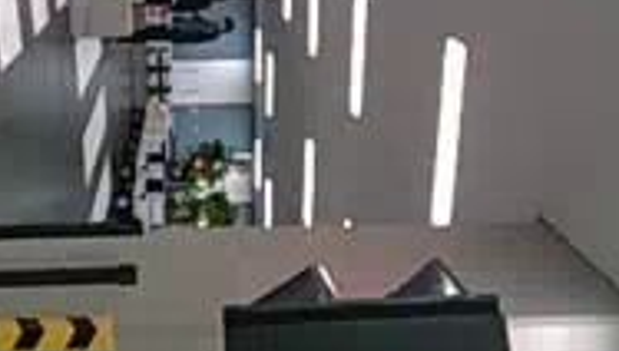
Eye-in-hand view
Quick one: depth of the spot at pixel <64, 329>?
~8.2 ft
Quick one: depth of the spot at pixel <584, 34>?
~10.1 ft
Quick one: depth of the spot at pixel <14, 180>?
~13.7 ft
Quick one: depth of the spot at pixel <564, 170>?
~10.8 ft
Quick one: depth of the spot at pixel <379, 67>?
~20.1 ft
